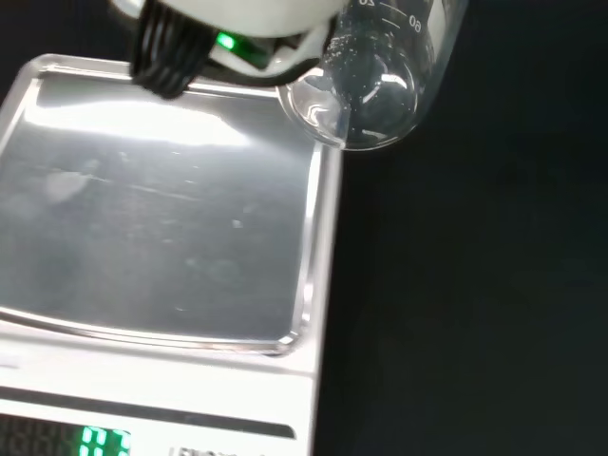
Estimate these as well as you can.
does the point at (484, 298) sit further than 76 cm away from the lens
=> nope
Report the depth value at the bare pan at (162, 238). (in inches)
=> 11.5 in
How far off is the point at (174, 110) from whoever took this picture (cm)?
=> 33.3 cm
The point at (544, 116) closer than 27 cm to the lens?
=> nope
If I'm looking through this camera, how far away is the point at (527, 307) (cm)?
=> 31.5 cm
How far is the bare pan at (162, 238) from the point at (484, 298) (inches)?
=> 6.9 in
